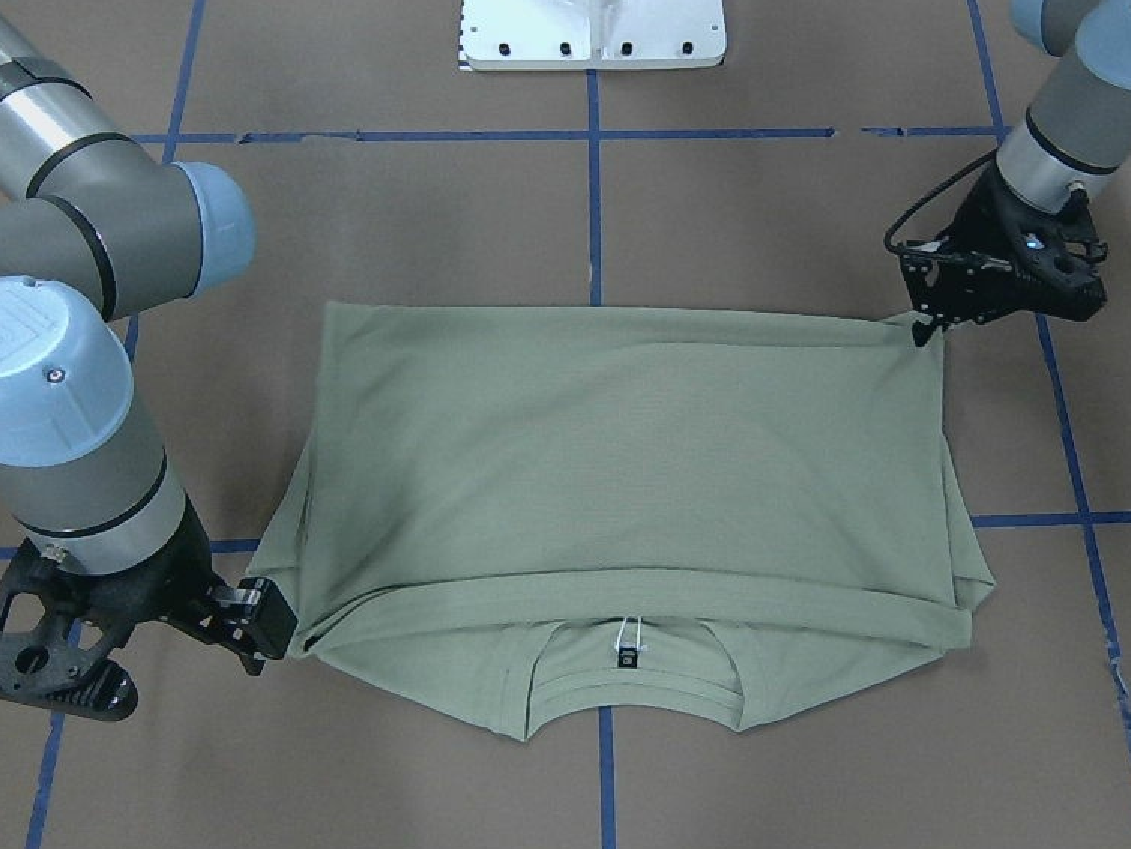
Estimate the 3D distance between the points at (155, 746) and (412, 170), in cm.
53.1
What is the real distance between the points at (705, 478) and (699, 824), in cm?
26.2
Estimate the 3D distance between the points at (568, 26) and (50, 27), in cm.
51.2
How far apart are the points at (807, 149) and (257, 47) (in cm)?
55.0
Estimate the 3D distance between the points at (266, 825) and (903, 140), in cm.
80.7
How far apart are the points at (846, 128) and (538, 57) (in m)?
0.310
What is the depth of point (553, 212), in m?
0.962
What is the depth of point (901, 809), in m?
0.757
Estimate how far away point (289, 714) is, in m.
0.767
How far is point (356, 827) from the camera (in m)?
0.738
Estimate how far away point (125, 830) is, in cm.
72.8
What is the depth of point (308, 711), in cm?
77.1
